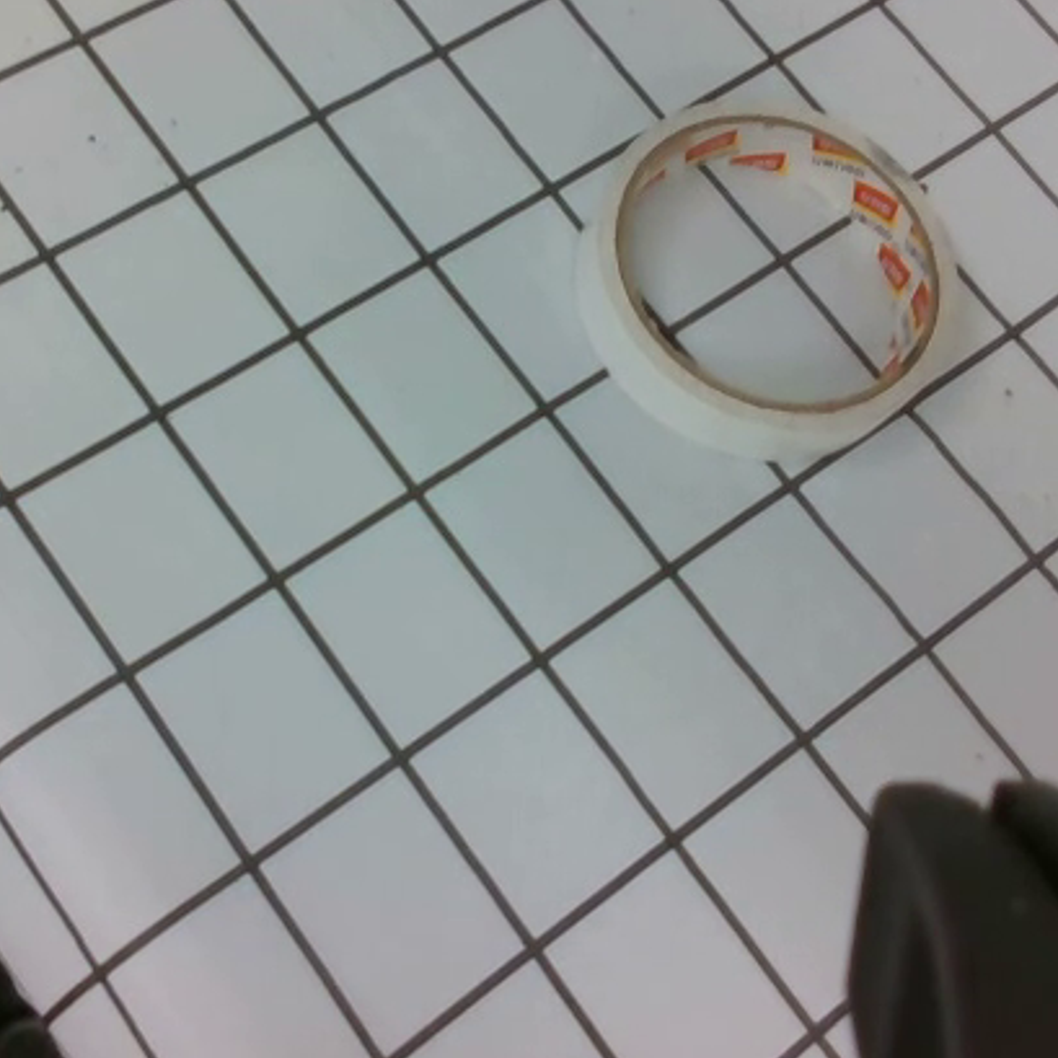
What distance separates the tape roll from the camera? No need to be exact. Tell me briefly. Somewhere near 40 centimetres.
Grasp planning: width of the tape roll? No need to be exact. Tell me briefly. 9 centimetres
